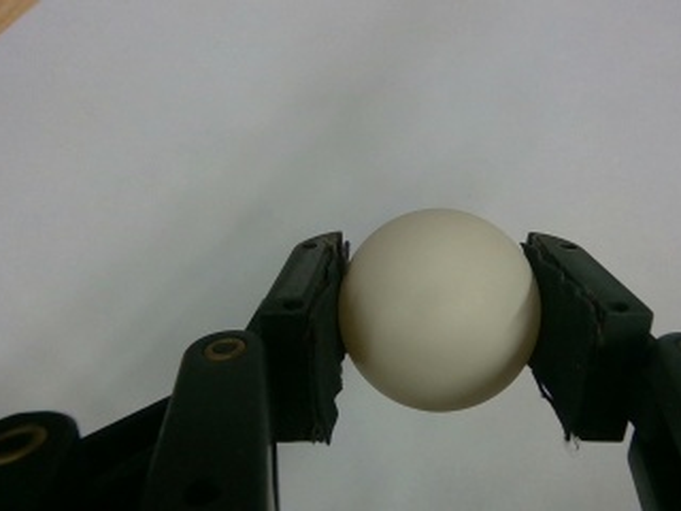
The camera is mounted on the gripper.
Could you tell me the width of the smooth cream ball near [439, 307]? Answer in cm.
3.9
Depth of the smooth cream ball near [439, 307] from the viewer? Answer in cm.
8.3
